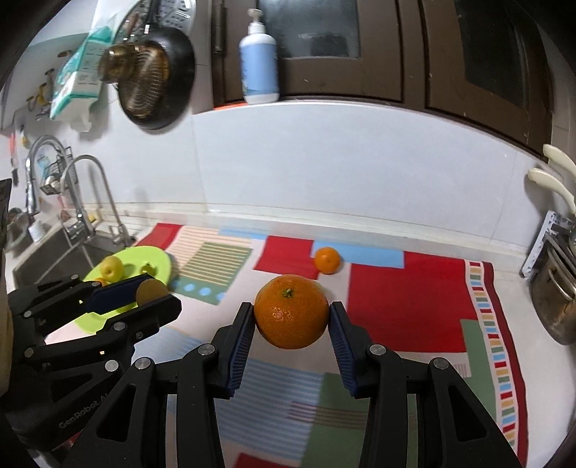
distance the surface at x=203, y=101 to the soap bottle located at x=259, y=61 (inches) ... 5.8
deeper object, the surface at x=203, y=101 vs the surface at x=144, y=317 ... surface at x=203, y=101
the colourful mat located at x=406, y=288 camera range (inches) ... 11.7
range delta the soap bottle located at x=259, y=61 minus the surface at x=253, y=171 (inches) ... -4.4
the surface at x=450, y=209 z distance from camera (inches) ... 12.1
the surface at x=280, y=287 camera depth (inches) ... 4.5
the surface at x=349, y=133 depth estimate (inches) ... 11.5
